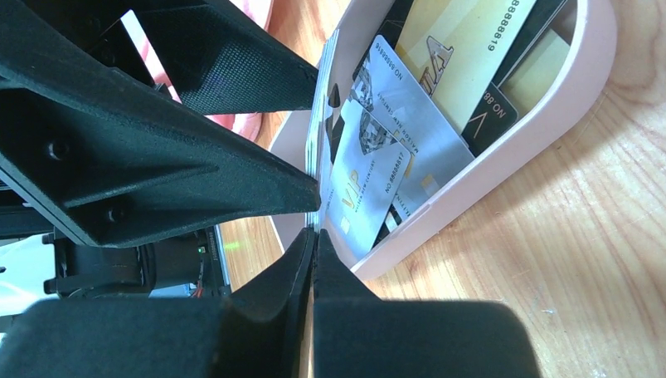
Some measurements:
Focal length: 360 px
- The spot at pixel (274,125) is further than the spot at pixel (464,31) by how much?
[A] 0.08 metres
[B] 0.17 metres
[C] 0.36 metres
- [B]
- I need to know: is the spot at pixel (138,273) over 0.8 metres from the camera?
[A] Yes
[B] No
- [B]
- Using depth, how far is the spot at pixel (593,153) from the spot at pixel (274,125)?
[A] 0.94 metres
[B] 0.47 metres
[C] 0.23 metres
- [C]
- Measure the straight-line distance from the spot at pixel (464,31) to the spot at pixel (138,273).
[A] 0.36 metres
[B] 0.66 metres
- [A]
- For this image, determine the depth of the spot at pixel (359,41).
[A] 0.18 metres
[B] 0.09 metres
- [A]
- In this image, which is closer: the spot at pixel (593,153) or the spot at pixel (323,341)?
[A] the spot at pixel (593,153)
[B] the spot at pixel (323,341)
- [B]
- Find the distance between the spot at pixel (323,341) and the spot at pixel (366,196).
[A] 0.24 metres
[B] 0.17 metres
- [B]
